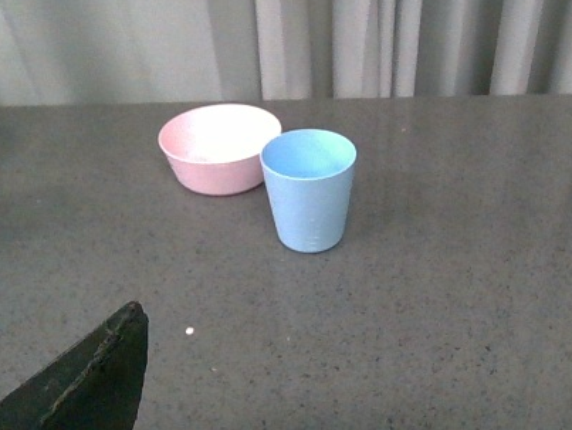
From the camera, point (0, 138) is more distant than point (100, 410) by 0.584 m.
Along the camera's viewing axis, the cup located at (307, 189) is 0.425 m out.
Of point (355, 229) and point (253, 427), the one sitting further away is point (355, 229).
From the viewpoint of this photo, point (166, 44) is 0.700 m away.
